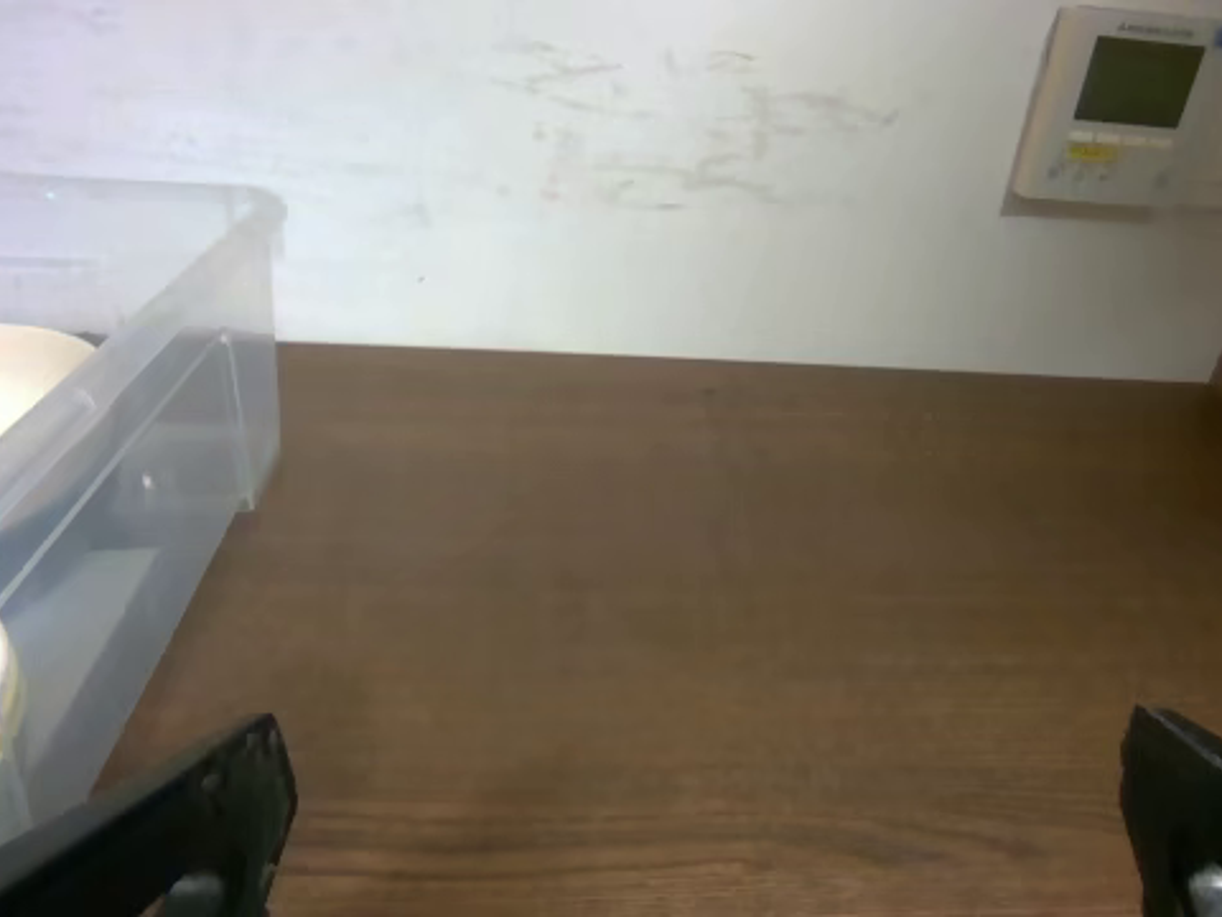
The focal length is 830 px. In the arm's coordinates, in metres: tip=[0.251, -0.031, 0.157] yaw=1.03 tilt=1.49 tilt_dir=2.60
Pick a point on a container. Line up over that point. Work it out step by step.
Container: at (59, 546)
Where the gripper would land: below the picture
Gap right in the picture ~ -0.172 m
Gap up in the picture ~ 0.121 m
Picture right, in the arm's axes = (cos(yaw), sin(yaw)) = (cos(1.03), sin(1.03)) = (0.515, 0.857)
Picture up, in the arm's axes = (-sin(yaw), cos(yaw)) = (-0.857, 0.515)
Move = gap right * picture right + gap up * picture up = -0.172 * (0.515, 0.857) + 0.121 * (-0.857, 0.515) = (-0.192, -0.085) m
New position = tip + move = (0.251, -0.031) + (-0.192, -0.085) = (0.059, -0.116) m
Length of the move = sqrt((-0.192)**2 + (-0.085)**2) = 0.210 m
Lined up to begin with (within 0.02 m)? 0.210 >= 0.02, so no
